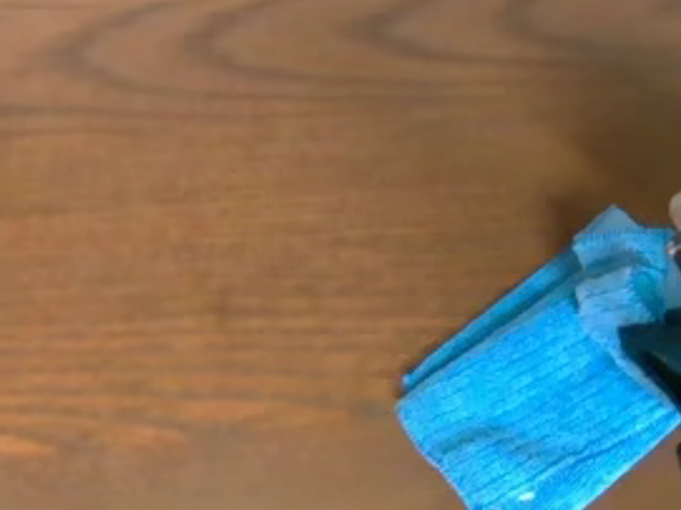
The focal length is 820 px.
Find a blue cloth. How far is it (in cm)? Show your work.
Location: (536, 413)
Edge pixels: (507, 295), (640, 459)
Apparent size = sqrt((640 - 507)^2 + (459 - 295)^2) = 211 px
Actual size ≈ 11.3 cm
Distance from the camera = focal length * actual size / apparent size = 820 * 11.3 / 211 = 43.9 cm
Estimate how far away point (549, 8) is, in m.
0.529
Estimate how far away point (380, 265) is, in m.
0.475
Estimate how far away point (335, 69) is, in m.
0.516
